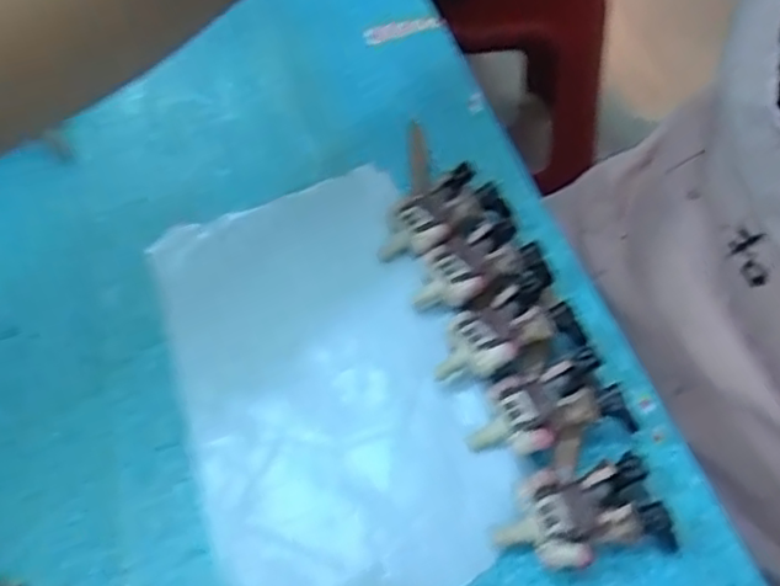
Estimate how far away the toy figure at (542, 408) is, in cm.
29.3
